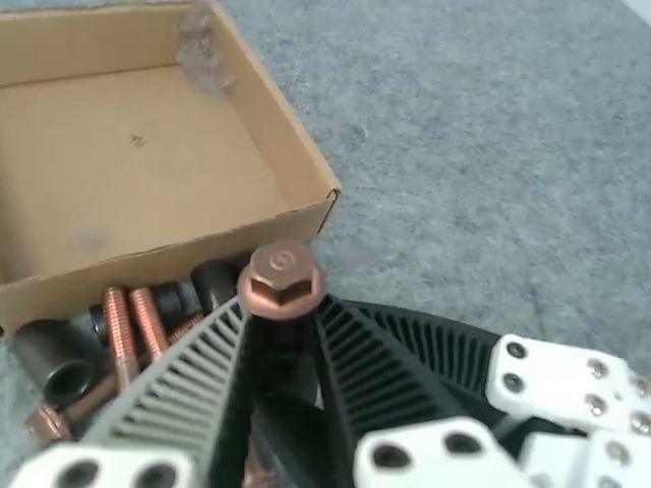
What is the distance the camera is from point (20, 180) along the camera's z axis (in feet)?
0.786

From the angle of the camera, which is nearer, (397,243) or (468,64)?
(397,243)

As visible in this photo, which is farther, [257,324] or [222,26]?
[222,26]

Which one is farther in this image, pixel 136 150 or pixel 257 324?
pixel 136 150

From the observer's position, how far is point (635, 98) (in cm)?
41.6

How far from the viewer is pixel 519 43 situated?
1.412 feet

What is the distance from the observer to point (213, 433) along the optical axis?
0.261 ft

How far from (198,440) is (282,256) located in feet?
0.175

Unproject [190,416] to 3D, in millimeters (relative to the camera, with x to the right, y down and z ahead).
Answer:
(-24, 30, 83)

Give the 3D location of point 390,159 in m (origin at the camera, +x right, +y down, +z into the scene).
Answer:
(0.047, -0.062, 0.320)

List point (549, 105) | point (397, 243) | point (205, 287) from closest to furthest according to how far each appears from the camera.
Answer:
point (205, 287), point (397, 243), point (549, 105)

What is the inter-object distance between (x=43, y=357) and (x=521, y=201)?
0.293m

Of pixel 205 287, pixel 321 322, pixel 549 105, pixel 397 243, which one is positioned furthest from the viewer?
pixel 549 105

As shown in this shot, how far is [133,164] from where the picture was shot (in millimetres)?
259

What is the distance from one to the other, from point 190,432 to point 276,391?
5.2 cm

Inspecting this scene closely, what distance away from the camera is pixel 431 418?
8.1cm

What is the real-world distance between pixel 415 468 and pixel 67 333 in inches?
6.73

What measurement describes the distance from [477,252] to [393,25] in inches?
9.30

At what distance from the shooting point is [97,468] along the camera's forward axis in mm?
70

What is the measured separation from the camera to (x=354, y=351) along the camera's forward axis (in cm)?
10.2

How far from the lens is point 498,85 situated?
15.26 inches

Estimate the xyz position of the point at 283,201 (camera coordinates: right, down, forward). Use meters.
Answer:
(-0.023, -0.027, 0.267)

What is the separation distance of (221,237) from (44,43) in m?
0.163
